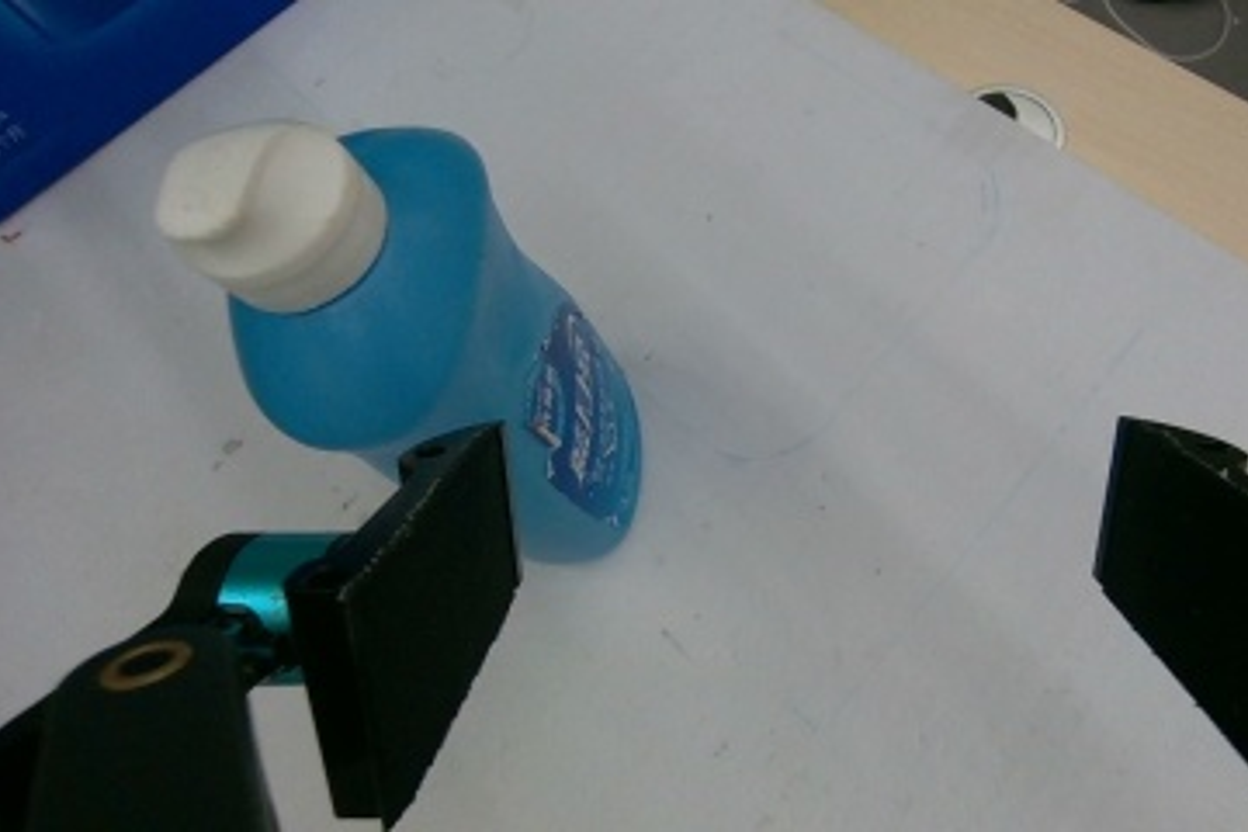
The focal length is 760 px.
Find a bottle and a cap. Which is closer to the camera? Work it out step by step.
Bottle: at (407, 334), depth ≈ 14.4 cm
Cap: at (272, 206), depth ≈ 12.0 cm
Compare the depths: 12.0 < 14.4
Closer: cap
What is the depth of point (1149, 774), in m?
0.25
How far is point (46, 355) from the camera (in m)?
0.35
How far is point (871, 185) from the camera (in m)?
0.34
